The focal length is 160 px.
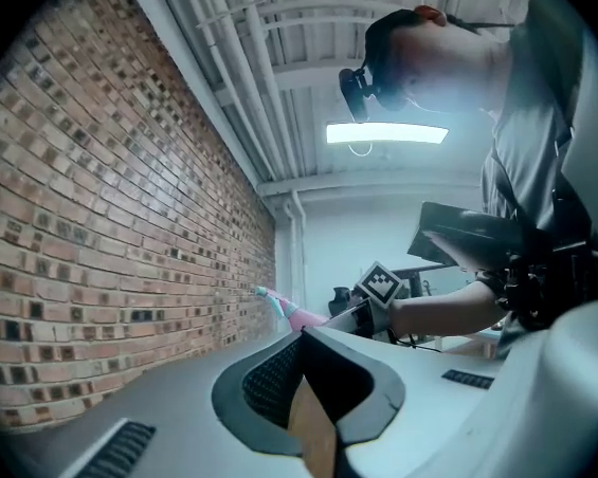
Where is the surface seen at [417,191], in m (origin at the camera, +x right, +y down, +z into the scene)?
(1.780, -0.732, 2.029)

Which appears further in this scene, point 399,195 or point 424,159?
point 399,195

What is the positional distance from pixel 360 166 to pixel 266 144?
146.9 centimetres

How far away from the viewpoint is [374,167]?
2.238 meters

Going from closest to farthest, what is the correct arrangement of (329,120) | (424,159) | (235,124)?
(235,124) → (329,120) → (424,159)

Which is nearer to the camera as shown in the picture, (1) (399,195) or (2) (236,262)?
(2) (236,262)

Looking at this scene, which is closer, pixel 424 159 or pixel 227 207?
pixel 227 207

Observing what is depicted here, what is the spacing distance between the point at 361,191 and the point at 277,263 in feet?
5.453

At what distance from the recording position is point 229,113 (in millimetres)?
1263

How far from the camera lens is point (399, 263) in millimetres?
2103

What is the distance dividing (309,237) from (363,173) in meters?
1.199

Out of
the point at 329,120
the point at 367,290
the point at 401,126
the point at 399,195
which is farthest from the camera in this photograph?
the point at 399,195

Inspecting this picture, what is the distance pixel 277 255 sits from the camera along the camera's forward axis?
256.0 cm

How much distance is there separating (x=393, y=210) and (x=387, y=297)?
258.4cm

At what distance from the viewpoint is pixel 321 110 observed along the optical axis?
4.961ft

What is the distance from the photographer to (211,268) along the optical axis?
3.264 ft

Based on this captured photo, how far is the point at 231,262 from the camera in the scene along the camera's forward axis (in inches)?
49.33

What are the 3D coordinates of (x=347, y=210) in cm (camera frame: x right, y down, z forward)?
(77.6, -45.4, 247.1)

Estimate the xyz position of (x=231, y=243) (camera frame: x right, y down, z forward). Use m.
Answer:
(-0.572, 0.037, 1.295)

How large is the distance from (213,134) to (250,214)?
881 mm

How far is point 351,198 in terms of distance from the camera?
252.5 centimetres

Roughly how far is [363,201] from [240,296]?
2.256m

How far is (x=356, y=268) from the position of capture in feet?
7.205
